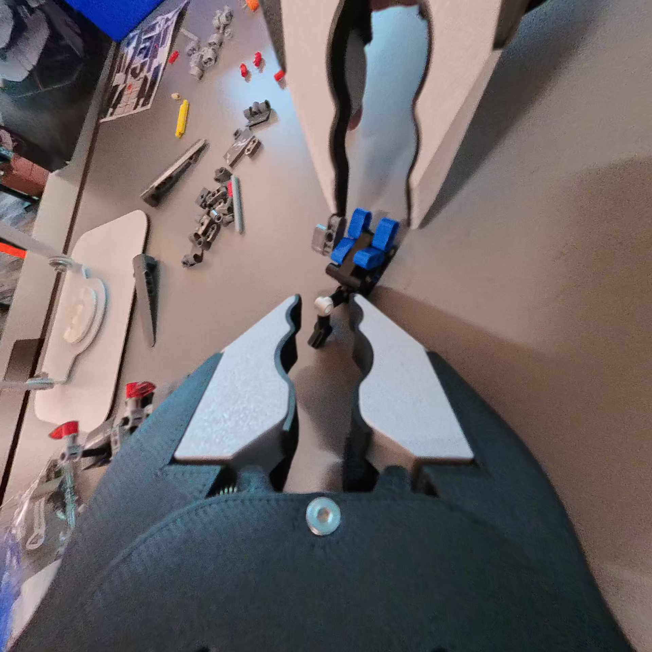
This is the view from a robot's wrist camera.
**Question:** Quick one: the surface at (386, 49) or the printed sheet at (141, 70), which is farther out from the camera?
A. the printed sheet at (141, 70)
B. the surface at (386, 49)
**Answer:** A

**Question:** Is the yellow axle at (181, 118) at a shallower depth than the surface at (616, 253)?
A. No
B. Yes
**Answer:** A

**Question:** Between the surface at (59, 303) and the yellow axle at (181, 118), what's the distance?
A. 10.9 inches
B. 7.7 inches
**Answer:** A

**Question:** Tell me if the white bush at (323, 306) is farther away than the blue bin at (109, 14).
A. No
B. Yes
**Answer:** A

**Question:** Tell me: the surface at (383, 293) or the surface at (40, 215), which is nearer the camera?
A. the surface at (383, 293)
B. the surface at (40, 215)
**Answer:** A

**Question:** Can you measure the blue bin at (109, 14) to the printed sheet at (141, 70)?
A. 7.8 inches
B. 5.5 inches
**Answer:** B

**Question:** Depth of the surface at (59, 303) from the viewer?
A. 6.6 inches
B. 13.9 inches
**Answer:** B

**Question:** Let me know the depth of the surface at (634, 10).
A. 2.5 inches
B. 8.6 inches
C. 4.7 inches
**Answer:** C

